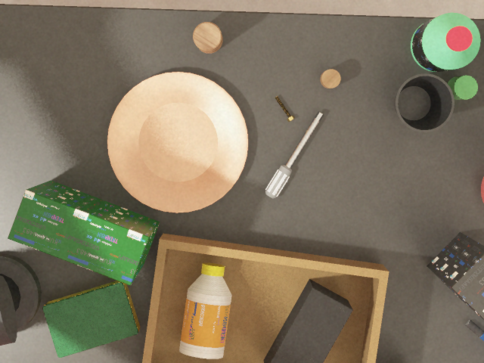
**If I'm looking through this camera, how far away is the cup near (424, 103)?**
1.72 m, roughly.

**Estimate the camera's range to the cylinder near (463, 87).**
About 1.66 m.

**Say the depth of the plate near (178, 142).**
That's 1.72 m.

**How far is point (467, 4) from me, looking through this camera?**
2.42 m, roughly.

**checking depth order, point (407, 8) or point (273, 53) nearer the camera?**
Point (273, 53) is the nearer one.

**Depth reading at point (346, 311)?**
Estimated at 1.65 m.

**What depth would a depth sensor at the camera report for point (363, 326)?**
Approximately 1.74 m.

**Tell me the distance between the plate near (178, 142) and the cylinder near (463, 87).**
0.38 m or so.

